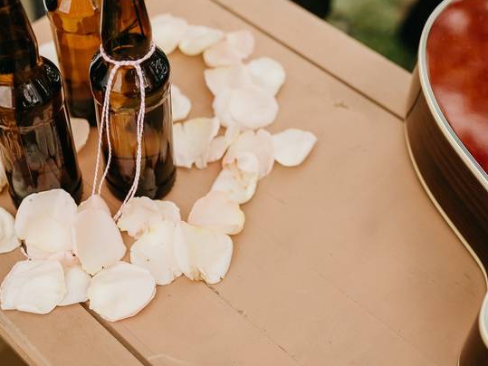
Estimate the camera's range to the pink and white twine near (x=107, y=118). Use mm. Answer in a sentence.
I'd estimate 614 millimetres.
